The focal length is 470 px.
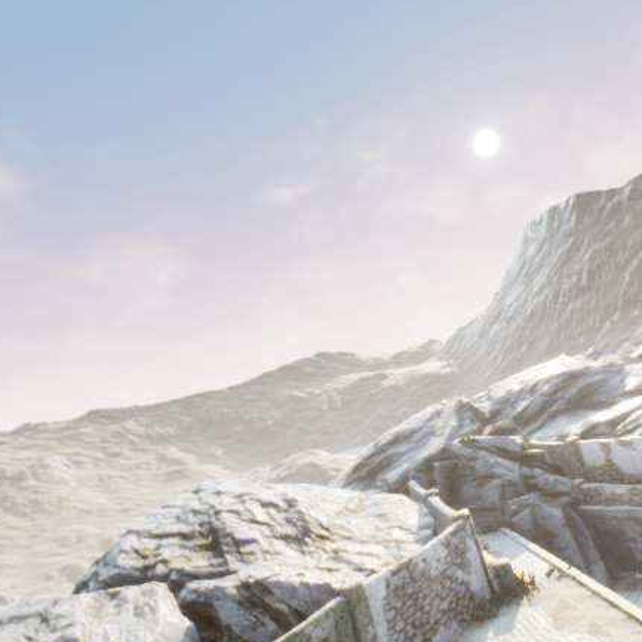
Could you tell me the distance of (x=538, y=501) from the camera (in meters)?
25.6

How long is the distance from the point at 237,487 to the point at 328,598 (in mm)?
14116

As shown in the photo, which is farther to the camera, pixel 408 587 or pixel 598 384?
pixel 598 384

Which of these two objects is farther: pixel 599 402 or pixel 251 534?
pixel 599 402

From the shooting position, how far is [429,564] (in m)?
17.5

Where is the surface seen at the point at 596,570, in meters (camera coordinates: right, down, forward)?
(13.54, 12.08, 23.26)

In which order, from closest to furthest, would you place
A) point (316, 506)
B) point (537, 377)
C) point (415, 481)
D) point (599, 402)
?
point (316, 506), point (415, 481), point (599, 402), point (537, 377)

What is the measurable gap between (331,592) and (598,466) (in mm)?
16658

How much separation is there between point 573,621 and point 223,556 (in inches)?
530

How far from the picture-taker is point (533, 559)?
21005mm

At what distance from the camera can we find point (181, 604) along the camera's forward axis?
18.5 meters

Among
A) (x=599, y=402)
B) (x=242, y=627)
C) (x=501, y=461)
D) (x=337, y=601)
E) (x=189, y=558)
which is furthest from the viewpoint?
(x=599, y=402)

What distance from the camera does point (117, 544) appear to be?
23.3 meters

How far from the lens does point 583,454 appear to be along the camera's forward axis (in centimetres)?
2588

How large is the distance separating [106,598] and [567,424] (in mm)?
28750

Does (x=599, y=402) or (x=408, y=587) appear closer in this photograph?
(x=408, y=587)

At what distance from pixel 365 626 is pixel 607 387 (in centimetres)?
2921

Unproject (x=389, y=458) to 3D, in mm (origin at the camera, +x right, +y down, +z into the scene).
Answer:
(5458, 10532, 37348)

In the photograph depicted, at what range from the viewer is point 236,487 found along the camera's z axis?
30188 millimetres

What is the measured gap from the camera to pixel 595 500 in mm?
24716

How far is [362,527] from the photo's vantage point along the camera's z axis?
2539 cm

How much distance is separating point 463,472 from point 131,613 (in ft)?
62.5

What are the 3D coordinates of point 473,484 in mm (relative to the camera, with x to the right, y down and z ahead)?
(9029, 9432, 27937)
